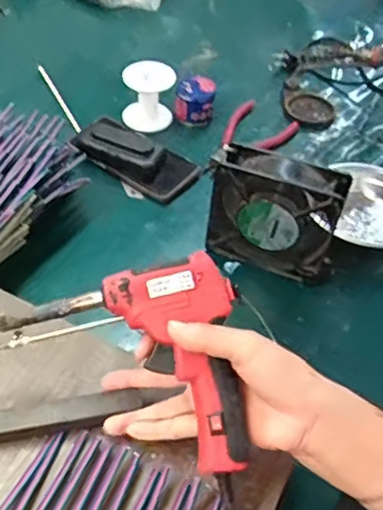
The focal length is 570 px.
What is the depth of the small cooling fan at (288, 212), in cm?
56.9
